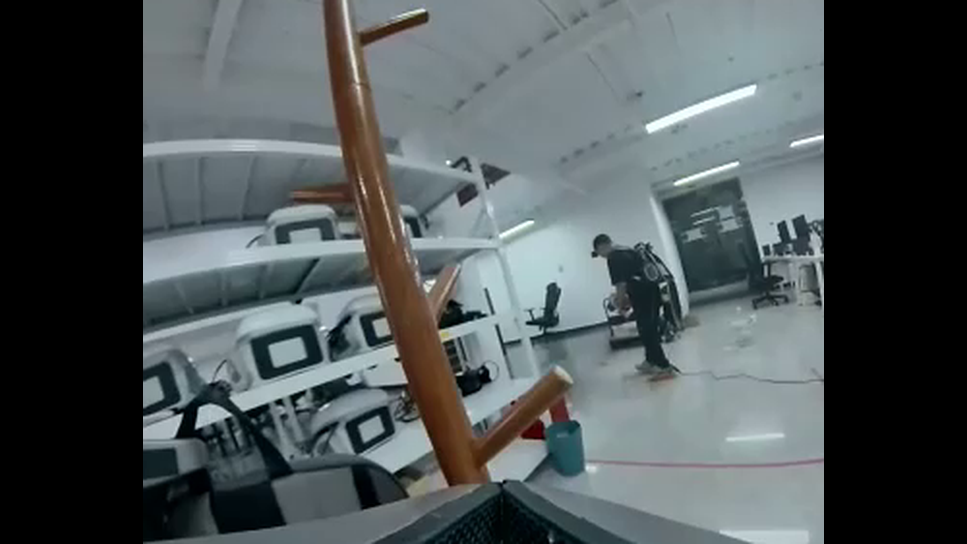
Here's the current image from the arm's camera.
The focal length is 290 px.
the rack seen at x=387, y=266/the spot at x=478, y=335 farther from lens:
spot at x=478, y=335
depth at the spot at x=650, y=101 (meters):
2.9
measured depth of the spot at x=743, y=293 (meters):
3.9
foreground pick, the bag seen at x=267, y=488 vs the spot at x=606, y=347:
bag seen at x=267, y=488
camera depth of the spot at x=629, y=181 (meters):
4.3
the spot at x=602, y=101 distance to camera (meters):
2.8
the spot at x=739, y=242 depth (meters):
4.0
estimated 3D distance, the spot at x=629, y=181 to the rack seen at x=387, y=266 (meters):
5.0
